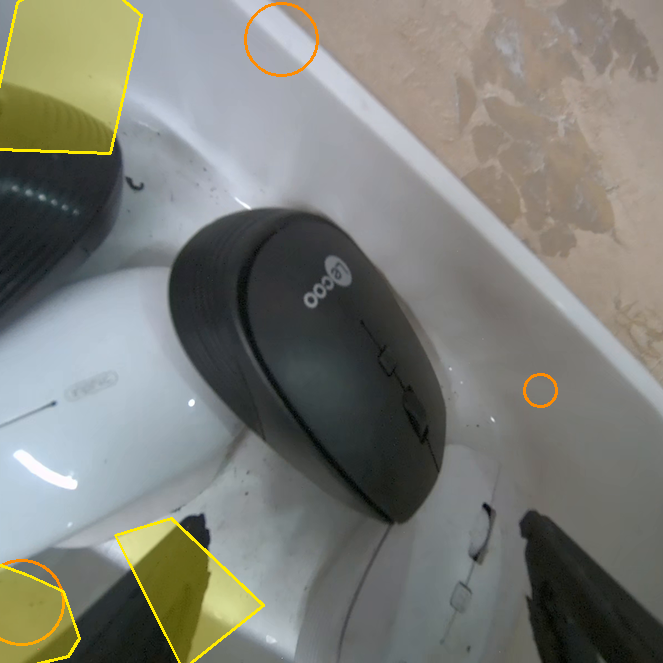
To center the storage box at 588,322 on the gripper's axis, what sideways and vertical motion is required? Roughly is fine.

Right by 2 inches; up by 2 inches

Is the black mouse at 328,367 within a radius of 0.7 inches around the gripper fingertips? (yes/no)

No

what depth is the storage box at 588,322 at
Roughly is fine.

4 inches

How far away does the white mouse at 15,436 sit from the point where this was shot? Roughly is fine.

3 inches

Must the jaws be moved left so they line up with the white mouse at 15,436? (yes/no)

Yes

